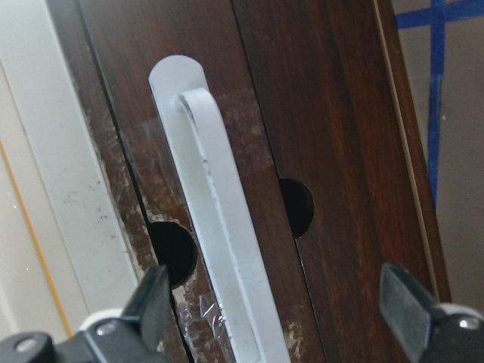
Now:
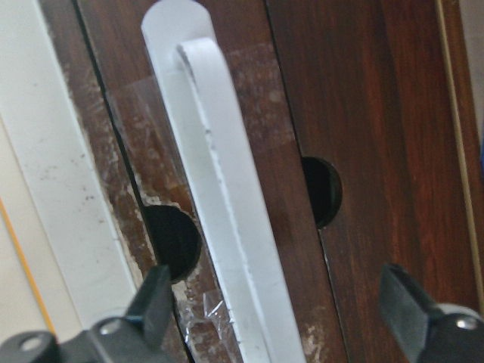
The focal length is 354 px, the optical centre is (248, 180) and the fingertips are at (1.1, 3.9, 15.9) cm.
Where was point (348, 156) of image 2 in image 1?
[317, 177]
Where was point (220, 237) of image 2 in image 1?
[213, 247]
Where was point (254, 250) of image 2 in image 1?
[242, 254]
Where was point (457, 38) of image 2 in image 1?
[402, 80]
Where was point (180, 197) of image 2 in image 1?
[179, 214]
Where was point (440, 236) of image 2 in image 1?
[397, 242]
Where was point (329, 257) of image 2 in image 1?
[304, 262]
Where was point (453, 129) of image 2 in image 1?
[403, 153]
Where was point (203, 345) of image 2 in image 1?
[199, 342]
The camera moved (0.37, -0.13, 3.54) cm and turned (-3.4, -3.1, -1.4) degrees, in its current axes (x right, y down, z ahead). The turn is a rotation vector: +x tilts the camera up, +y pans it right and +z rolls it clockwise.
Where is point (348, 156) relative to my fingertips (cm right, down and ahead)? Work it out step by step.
In image 1: (317, 177)
Lens distortion: small
Without the rotation = (317, 177) rotated by (3.4, 3.1, 1.4) degrees = (338, 158)
Disparity in x = 338 − 348 = -10 px
Pixels from centre = 338 − 248 = 90 px
Depth = (focal length × move right − pixels from centre × move ahead) / disparity = (354 × 0.37 − 90 × 3.54) / (-10) = (130.98 − 318.6) / (-10) = -187.62 / (-10) = 18.8 cm
Right of the camera = (x − centre x) × depth / focal length = (348 − 248) × 18.8 / 354 = 5.3 cm
Down from the camera = (y − centre y) × depth / focal length = (156 − 180) × 18.8 / 354 = -1.3 cm
Offset = (right, down, depth) − fingertips = (5.3, -1.3, 18.8) − (1.1, 3.9, 15.9) = (4.2, -5.2, 2.9) cm
Between the fingers? no
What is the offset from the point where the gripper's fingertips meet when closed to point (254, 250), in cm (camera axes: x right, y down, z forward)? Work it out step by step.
In image 1: (242, 254)
Lens distortion: small
Without the rotation = (242, 254) rotated by (3.4, 3.1, 1.4) degrees = (260, 232)
Disparity in y = 232 − 250 = -18 px
Pixels from centre = 232 − 180 = 52 px
Depth = (focal length × move down − pixels from centre × move ahead) / disparity = (354 × (-0.13) − 52 × 3.54) / (-18) = (-46.02 − 184.08) / (-18) = -230.1 / (-18) = 12.8 cm
Right of the camera = (x − centre x) × depth / focal length = (254 − 248) × 12.8 / 354 = 0.2 cm
Down from the camera = (y − centre y) × depth / focal length = (250 − 180) × 12.8 / 354 = 2.5 cm
Offset = (right, down, depth) − fingertips = (0.2, 2.5, 12.8) − (1.1, 3.9, 15.9) = (-0.9, -1.4, -3.1) cm
Between the fingers? no
